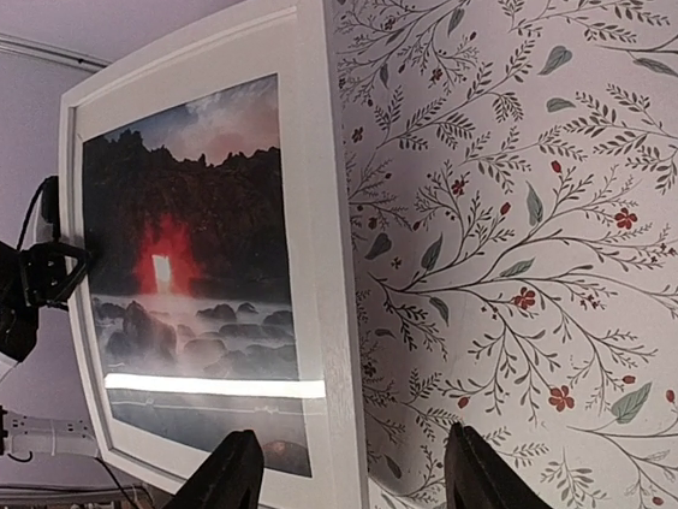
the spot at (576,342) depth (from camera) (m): 0.237
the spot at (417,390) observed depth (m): 0.328
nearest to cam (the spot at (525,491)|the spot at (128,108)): spot at (525,491)
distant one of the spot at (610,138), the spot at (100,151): spot at (100,151)
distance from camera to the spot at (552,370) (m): 0.247
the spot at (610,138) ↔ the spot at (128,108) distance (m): 0.401
